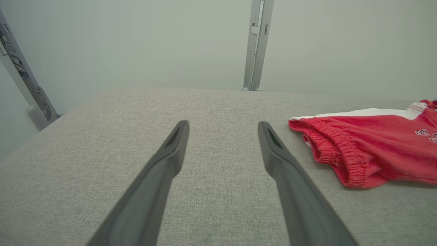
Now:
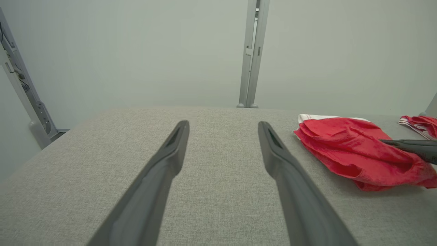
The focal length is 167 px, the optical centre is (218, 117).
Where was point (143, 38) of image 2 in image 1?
[141, 15]
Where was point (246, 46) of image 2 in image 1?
[252, 24]
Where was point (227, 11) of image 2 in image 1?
out of view
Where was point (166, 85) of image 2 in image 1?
[166, 68]
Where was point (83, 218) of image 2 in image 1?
[72, 209]
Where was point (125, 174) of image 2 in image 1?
[119, 160]
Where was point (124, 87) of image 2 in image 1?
[123, 70]
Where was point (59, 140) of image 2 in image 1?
[52, 124]
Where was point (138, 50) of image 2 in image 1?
[136, 29]
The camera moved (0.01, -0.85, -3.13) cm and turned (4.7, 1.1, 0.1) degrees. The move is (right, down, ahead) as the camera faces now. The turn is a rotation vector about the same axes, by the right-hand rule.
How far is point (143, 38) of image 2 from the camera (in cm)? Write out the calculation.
Same point in image 1: (141, 15)
Lens distortion: small
With the camera's turn undone = (141, 15) rotated by (-4.7, -1.1, -0.1) degrees = (140, 32)
Parallax in y = 32 − 38 = -6 px, too small to triangulate
Estimated depth ≈ 67.7 cm
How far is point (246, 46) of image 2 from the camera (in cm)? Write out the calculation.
Same point in image 1: (252, 24)
Lens distortion: small
With the camera's turn undone = (252, 24) rotated by (-4.7, -1.1, -0.1) degrees = (247, 41)
Parallax in y = 41 − 46 = -5 px, too small to triangulate
Estimated depth ≈ 69.2 cm
